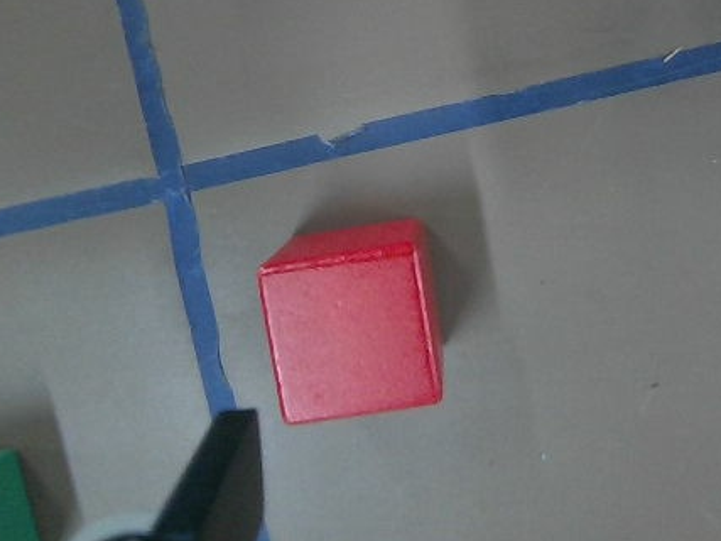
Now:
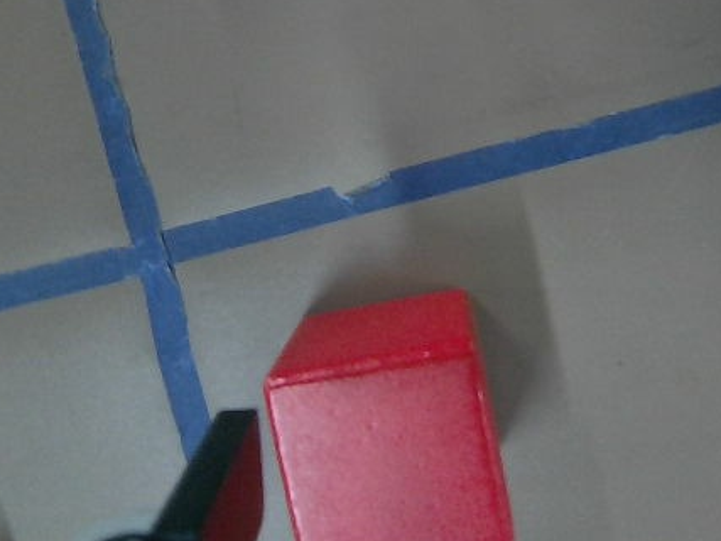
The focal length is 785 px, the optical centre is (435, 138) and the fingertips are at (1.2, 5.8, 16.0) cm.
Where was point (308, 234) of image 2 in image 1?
[297, 171]
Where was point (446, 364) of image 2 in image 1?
[394, 260]
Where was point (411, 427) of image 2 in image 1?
[366, 306]
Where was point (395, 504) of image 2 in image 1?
[353, 364]
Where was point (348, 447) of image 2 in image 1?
[319, 320]
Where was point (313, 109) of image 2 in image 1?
[305, 73]
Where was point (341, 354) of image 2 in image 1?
[317, 252]
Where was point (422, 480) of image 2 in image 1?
[374, 347]
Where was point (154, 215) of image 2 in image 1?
[176, 153]
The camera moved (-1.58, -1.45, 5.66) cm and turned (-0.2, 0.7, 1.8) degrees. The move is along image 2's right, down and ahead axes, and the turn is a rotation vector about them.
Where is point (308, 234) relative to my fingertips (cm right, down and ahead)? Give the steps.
In image 1: (297, 171)
Lens distortion: small
Corrected for the turn = (297, 171) rotated by (0.2, -0.7, -1.8) degrees = (288, 173)
Disparity in y = 173 − 234 = -61 px
Pixels from centre = 173 − 138 = 35 px
Depth = (focal length × move down − pixels from centre × move ahead) / disparity = (785 × (-1.45) − 35 × 5.66) / (-61) = (-1138.25 − 198.1) / (-61) = -1336.35 / (-61) = 21.9 cm
Right of the camera = (x − centre x) × depth / focal length = (308 − 435) × 21.9 / 785 = -3.5 cm
Down from the camera = (y − centre y) × depth / focal length = (234 − 138) × 21.9 / 785 = 2.7 cm
From the fingertips = (right, down, depth) − fingertips = (-3.5, 2.7, 21.9) − (1.2, 5.8, 16.0) = (-4.7, -3.1, 5.9) cm
Would the fingertips close on that exact spot? no
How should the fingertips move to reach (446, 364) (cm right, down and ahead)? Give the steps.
In image 1: (394, 260)
Lens distortion: small
Corrected for the turn = (394, 260) rotated by (0.2, -0.7, -1.8) degrees = (388, 259)
Disparity in y = 259 − 364 = -105 px
Pixels from centre = 259 − 138 = 121 px
Depth = (focal length × move down − pixels from centre × move ahead) / disparity = (785 × (-1.45) − 121 × 5.66) / (-105) = (-1138.25 − 684.86) / (-105) = -1823.11 / (-105) = 17.4 cm
Right of the camera = (x − centre x) × depth / focal length = (446 − 435) × 17.4 / 785 = 0.2 cm
Down from the camera = (y − centre y) × depth / focal length = (364 − 138) × 17.4 / 785 = 5.0 cm
From the fingertips = (right, down, depth) − fingertips = (0.2, 5.0, 17.4) − (1.2, 5.8, 16.0) = (-1.0, -0.8, 1.4) cm
Would the fingertips close on that exact spot? maybe
